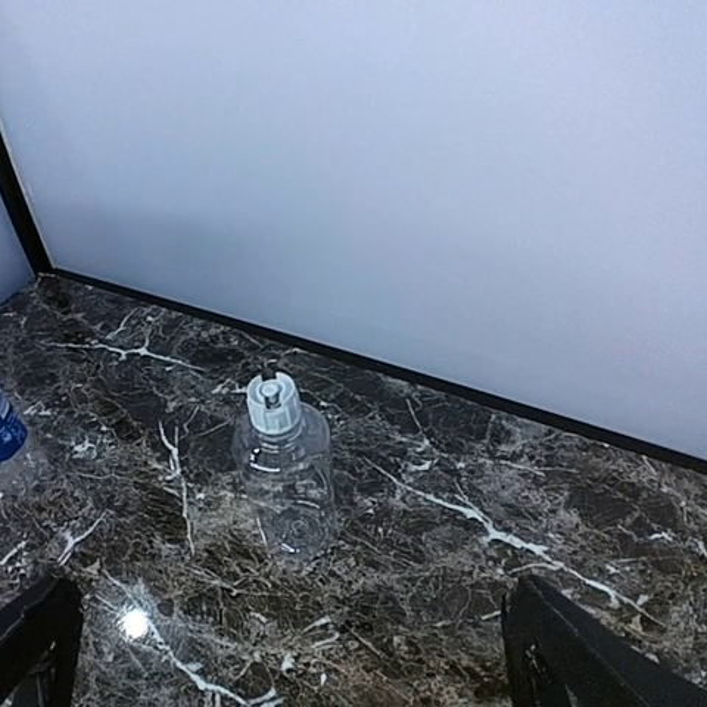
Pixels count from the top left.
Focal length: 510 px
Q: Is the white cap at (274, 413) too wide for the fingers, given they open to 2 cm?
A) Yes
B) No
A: A) Yes
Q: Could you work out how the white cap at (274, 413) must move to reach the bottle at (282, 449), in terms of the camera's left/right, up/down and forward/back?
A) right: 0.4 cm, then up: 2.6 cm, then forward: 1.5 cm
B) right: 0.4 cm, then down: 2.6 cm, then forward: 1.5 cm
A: B) right: 0.4 cm, then down: 2.6 cm, then forward: 1.5 cm
